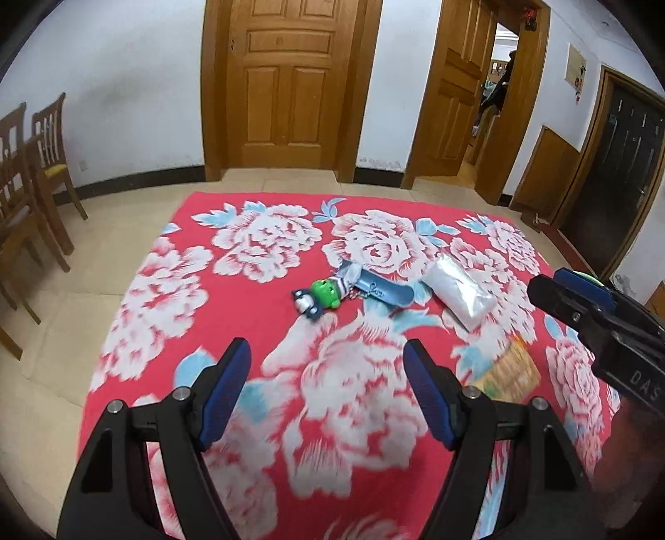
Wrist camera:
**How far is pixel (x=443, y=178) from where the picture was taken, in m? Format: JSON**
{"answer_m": 2.033}

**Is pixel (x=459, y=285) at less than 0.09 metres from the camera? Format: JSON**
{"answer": false}

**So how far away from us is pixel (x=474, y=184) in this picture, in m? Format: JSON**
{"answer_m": 2.104}

